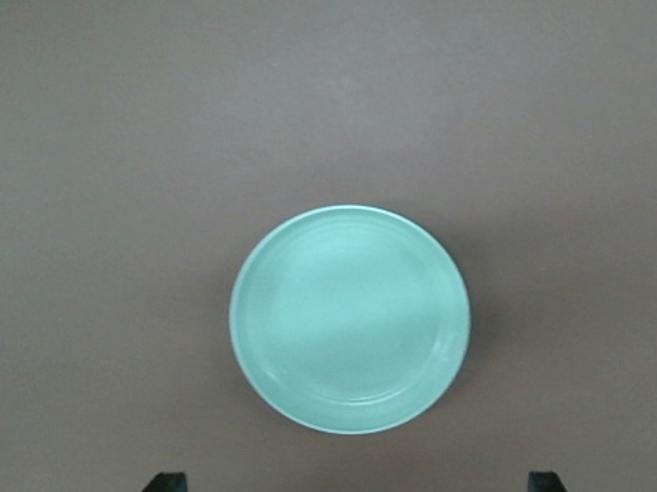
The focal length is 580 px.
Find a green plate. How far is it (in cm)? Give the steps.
Position in the image: (350, 308)
Edge pixels: (230, 320), (469, 320)
Size in pixels = 469 − 230 = 239 px
Actual size ≈ 20.0 cm
Depth = focal length × actual size / size in pixels = 580 × 20.0 / 239 = 48.5 cm
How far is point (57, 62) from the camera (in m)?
0.460
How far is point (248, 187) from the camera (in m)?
0.482
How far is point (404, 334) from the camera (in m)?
0.501
